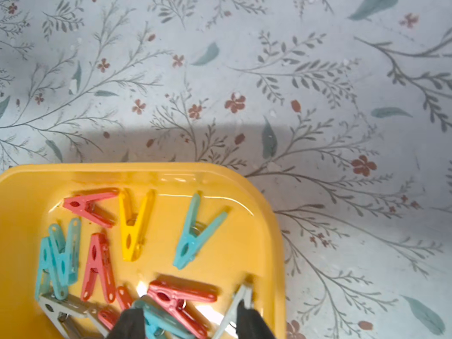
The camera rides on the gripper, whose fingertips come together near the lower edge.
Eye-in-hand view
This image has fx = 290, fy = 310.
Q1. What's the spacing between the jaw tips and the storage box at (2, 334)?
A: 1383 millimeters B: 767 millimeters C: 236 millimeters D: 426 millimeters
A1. C

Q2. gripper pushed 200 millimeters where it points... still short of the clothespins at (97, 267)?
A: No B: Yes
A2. A

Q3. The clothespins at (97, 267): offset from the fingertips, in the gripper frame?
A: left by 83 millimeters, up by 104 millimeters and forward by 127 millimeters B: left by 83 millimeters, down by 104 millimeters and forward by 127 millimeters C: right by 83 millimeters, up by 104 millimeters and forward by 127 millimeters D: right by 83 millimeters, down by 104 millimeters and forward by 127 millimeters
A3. B

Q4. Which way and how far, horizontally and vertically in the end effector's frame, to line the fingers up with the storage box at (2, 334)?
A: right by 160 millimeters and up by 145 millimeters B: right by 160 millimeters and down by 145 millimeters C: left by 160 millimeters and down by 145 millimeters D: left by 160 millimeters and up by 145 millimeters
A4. C

